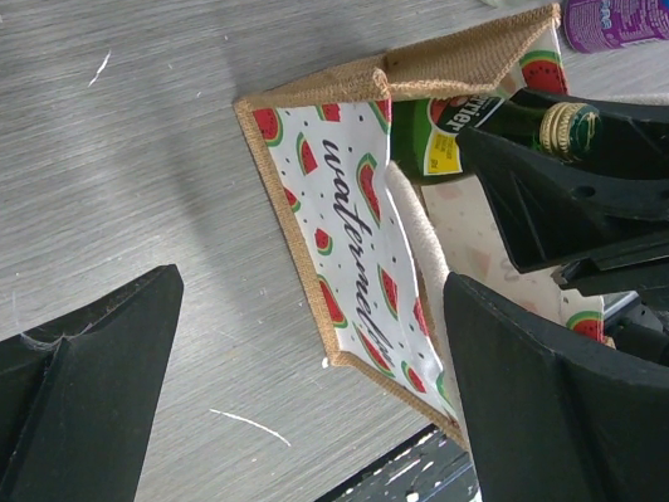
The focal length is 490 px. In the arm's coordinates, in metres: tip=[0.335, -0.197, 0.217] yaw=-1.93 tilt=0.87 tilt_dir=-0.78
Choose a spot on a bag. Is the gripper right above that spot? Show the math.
Bag: pixel (370, 252)
Where the gripper would land: (178, 215)
Error right in the image ≈ 0.081 m
Error up in the image ≈ -0.012 m
Image right, in the arm's axes = (cos(yaw), sin(yaw)) = (cos(-1.93), sin(-1.93)) = (-0.352, -0.936)
Image up, in the arm's axes = (-sin(yaw), cos(yaw)) = (0.936, -0.352)
Move = error right × image right + error up × image up = 0.081 × (-0.352, -0.936) + (-0.012) × (0.936, -0.352) = (-0.040, -0.072) m
Goal = tip + move = (0.335, -0.197) + (-0.040, -0.072) = (0.295, -0.269) m
Length of the move = √((-0.040)² + (-0.072)²) = 0.082 m
Lined up (within 0.02 m)? 0.082 ≥ 0.02, so no
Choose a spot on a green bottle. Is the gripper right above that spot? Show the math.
Green bottle: pixel (562, 131)
Where the gripper would land: (178, 215)
Error right in the image ≈ 0.141 m
Error up in the image ≈ 0.052 m
Image right, in the arm's axes = (cos(yaw), sin(yaw)) = (cos(-1.93), sin(-1.93)) = (-0.352, -0.936)
Image up, in the arm's axes = (-sin(yaw), cos(yaw)) = (0.936, -0.352)
Move = error right × image right + error up × image up = 0.141 × (-0.352, -0.936) + 0.052 × (0.936, -0.352) = (-0.001, -0.150) m
Goal = tip + move = (0.335, -0.197) + (-0.001, -0.150) = (0.334, -0.347) m
Length of the move = √((-0.001)² + (-0.150)²) = 0.150 m
Lined up (within 0.02 m)? 0.150 ≥ 0.02, so no
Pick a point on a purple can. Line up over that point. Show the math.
Purple can: pixel (660, 0)
Where the gripper would land: (178, 215)
Error right in the image ≈ 0.356 m
Error up in the image ≈ 0.169 m
Image right, in the arm's axes = (cos(yaw), sin(yaw)) = (cos(-1.93), sin(-1.93)) = (-0.352, -0.936)
Image up, in the arm's axes = (-sin(yaw), cos(yaw)) = (0.936, -0.352)
Move = error right × image right + error up × image up = 0.356 × (-0.352, -0.936) + 0.169 × (0.936, -0.352) = (0.033, -0.393) m
Goal = tip + move = (0.335, -0.197) + (0.033, -0.393) = (0.368, -0.590) m
Length of the move = √(0.033² + (-0.393)²) = 0.394 m
Lined up to begin with (within 0.02 m)? 0.394 ≥ 0.02, so no
